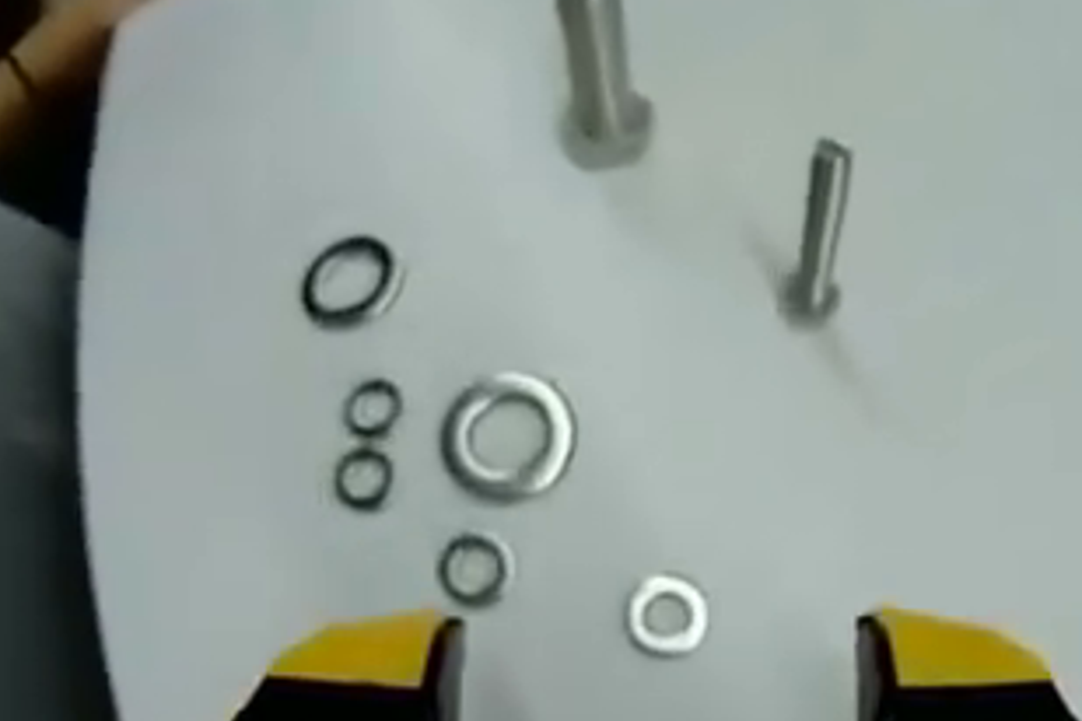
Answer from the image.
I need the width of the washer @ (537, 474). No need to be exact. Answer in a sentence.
The width of the washer @ (537, 474) is 4 cm.
